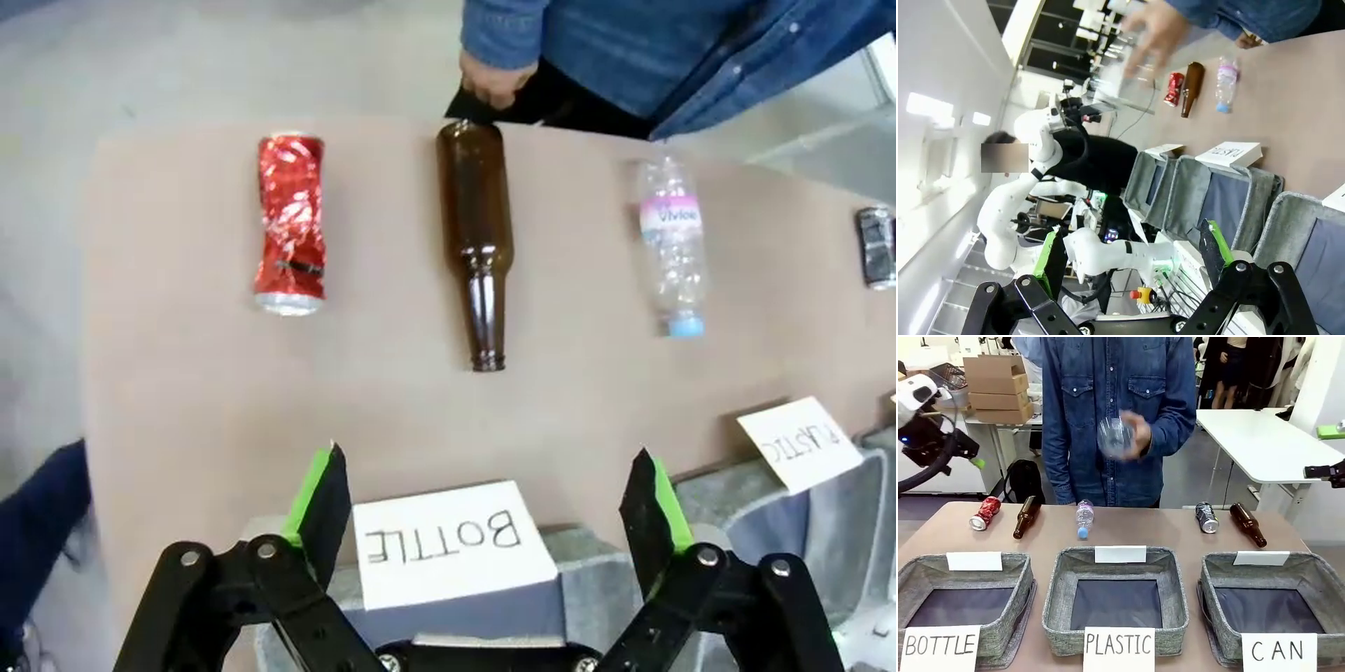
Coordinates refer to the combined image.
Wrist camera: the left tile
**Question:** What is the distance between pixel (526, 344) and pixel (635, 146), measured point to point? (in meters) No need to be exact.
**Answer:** Approx. 0.26 m.

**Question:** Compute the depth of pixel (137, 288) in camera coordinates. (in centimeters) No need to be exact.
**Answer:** Approx. 31 cm.

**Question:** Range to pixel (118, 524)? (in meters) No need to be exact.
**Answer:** Approx. 0.30 m.

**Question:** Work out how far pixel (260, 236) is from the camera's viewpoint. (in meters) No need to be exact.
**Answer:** Approx. 0.35 m.

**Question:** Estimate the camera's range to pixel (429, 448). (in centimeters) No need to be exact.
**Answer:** Approx. 38 cm.

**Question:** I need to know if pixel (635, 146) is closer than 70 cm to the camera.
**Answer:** Yes.

